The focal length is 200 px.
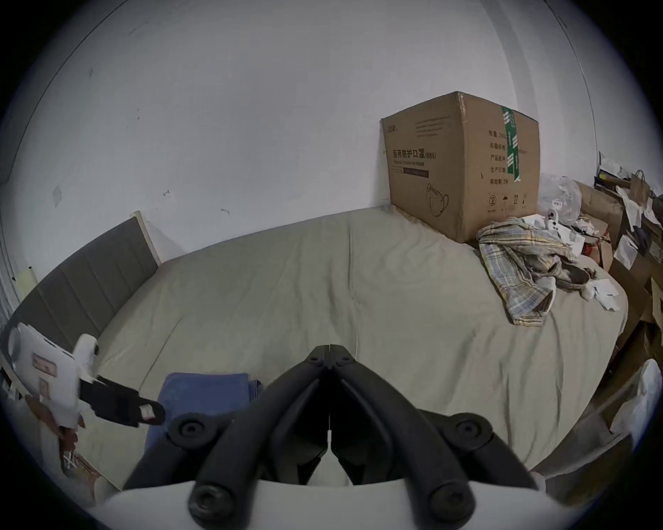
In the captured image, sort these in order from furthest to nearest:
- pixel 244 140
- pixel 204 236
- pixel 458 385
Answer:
pixel 204 236
pixel 244 140
pixel 458 385

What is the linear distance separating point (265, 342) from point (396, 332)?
0.255m

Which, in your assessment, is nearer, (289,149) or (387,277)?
(387,277)

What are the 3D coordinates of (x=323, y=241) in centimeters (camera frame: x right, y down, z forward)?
(-3.1, -9.0, 75.7)

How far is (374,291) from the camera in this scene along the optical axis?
1.499 feet

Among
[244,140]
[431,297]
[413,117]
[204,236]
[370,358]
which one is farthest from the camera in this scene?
[204,236]

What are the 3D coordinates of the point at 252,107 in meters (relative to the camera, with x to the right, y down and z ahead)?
(-0.391, -0.789, 0.750)

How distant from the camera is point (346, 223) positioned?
90.0 centimetres

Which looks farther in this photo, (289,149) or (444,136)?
(289,149)

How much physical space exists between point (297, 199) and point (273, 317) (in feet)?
2.485

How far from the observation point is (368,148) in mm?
958

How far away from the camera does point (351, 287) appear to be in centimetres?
48.0

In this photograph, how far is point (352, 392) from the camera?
0.070 m

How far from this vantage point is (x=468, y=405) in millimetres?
193

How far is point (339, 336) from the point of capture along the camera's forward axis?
0.358 m

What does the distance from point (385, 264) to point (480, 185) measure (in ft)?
1.380

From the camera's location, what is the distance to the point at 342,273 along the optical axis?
54.1cm

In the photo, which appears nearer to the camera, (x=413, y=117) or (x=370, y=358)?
(x=370, y=358)

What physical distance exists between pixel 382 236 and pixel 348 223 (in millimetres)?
227

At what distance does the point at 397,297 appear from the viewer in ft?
1.397

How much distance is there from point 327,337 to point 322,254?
0.346 meters

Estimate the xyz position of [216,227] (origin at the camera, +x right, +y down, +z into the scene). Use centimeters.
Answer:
(-64.7, -21.4, 100.3)

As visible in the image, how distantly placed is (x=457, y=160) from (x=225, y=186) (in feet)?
3.439
